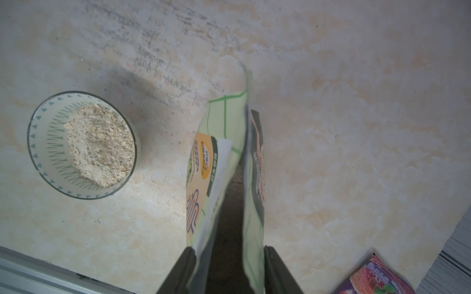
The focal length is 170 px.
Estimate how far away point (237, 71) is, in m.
0.24
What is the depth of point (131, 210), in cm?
26.5
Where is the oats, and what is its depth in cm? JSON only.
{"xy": [100, 145], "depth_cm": 20.0}
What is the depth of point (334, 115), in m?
0.26
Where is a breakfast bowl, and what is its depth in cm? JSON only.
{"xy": [40, 142], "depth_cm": 18.6}
